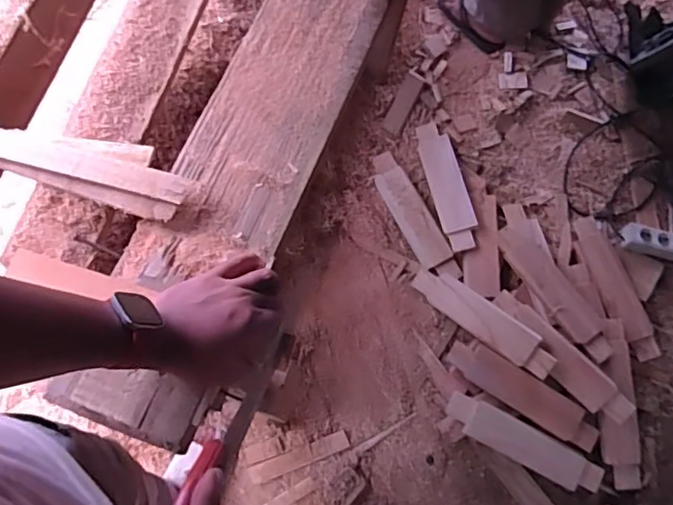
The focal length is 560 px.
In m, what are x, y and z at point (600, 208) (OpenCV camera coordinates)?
(0.635, -0.106, 1.350)

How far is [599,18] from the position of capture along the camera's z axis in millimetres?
1446

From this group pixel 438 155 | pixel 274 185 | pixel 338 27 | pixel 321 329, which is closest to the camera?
pixel 274 185

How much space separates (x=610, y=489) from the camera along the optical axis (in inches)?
46.22

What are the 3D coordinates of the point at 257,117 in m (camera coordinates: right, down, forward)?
(-0.096, -0.165, 0.686)

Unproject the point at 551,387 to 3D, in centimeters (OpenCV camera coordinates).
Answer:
(45.3, 28.5, 118.5)

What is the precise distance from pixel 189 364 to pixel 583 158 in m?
1.18

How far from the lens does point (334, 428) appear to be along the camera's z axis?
121.1cm

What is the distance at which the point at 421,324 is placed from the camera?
1291 millimetres

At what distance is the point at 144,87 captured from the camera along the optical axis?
2.236 feet

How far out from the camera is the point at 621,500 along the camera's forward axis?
1.17 m

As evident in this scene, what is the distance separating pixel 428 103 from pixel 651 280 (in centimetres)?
67.0

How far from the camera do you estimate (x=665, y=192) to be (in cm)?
134.5

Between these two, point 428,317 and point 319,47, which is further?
point 428,317

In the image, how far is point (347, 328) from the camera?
1251 millimetres

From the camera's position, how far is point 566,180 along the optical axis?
1.37m

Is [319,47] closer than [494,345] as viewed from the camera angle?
Yes

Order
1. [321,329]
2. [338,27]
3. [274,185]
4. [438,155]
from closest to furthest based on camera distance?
[274,185] → [338,27] → [321,329] → [438,155]

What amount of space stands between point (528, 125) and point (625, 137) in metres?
0.23

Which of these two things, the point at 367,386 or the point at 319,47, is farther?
the point at 367,386

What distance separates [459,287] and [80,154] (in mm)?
880

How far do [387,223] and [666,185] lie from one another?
2.224 feet

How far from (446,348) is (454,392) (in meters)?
0.10
